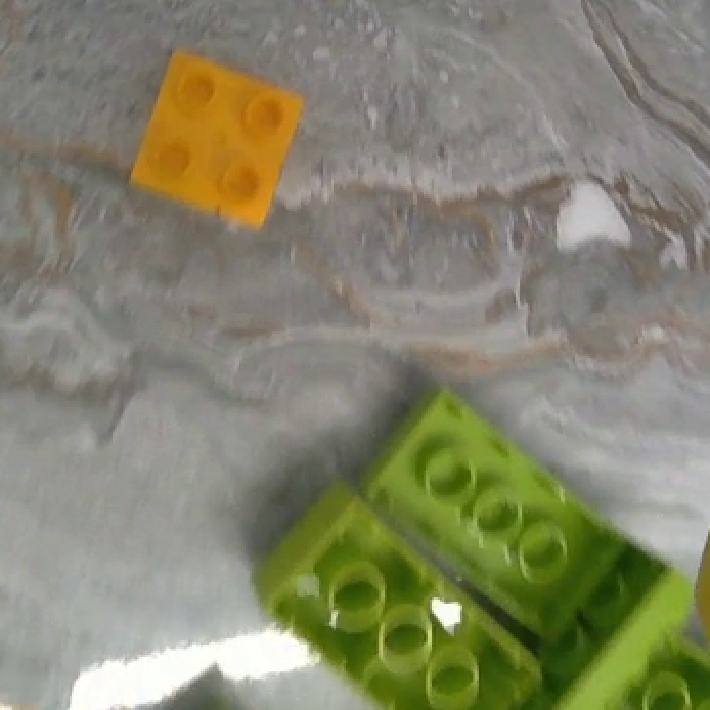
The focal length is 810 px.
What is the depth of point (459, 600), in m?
0.184
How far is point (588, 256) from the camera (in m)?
0.211
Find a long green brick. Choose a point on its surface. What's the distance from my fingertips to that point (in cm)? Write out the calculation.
Where the fingertips would meet: at (319, 565), depth ≈ 9.3 cm
Long green brick: at (346, 584), depth ≈ 18.2 cm
Forward = object depth − fingertip depth = 18.2 − 9.3 = 8.9 cm
Right of the fingertips ≈ 0.7 cm
Down from the fingertips ≈ 3.8 cm
Distance = √(forward² + right² + down²) = √(8.9² + 0.7² + 3.8²) = 9.7 cm
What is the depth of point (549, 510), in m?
0.200
